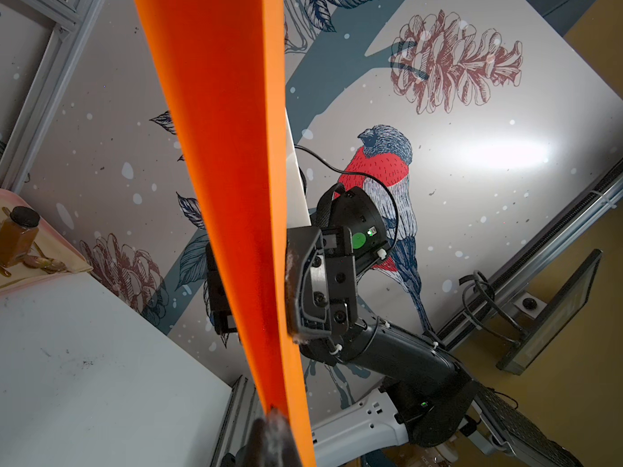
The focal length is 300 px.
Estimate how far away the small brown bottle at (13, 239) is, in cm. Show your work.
Actual span ≈ 11.7 cm
Edge pixels: (1, 265), (29, 208)
Apparent span = sqrt((29 - 1)^2 + (265 - 208)^2) = 64 px
Depth = focal length * actual span / apparent span = 300 * 11.7 / 64 = 54.8 cm
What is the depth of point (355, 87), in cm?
60.5
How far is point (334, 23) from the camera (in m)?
0.58
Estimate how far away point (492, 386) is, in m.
0.77
